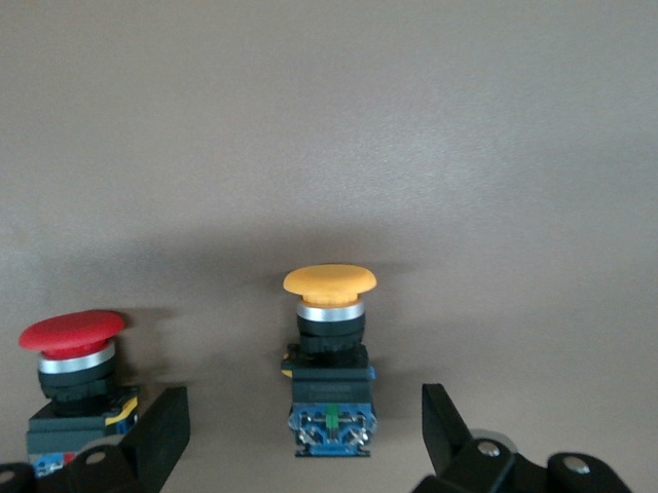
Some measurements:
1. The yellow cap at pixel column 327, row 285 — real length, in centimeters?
4 cm or so.
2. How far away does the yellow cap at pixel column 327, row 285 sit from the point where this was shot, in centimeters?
16 cm.
